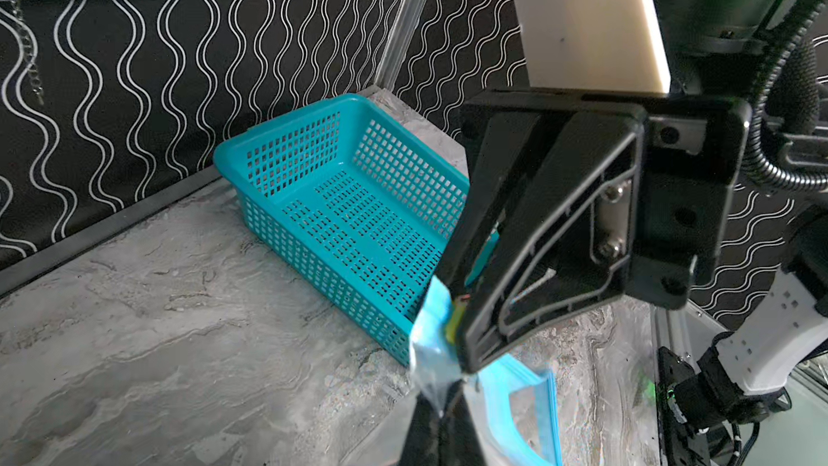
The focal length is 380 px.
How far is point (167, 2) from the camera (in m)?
0.365
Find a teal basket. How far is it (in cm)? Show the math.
Position in the image: (352, 198)
Edges: (298, 271), (416, 137)
Apparent size = √((416 − 298)² + (271 − 137)²) = 179 px
Actual size ≈ 24.8 cm
Depth = focal length × actual size / apparent size = 380 × 24.8 / 179 = 52.6 cm
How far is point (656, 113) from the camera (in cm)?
12.7
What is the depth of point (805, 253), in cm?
36.6
